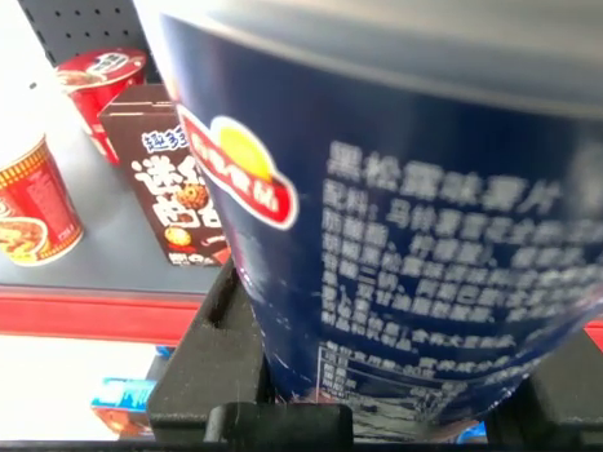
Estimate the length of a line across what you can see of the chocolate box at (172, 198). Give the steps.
Physical size ~ 14.9 cm
Endpoints: (127, 89), (199, 264)
Apparent size = sqrt((199 - 127)**2 + (264 - 89)**2) = 189 px
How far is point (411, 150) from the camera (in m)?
0.037
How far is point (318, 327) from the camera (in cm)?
6.1
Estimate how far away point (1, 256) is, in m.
0.386
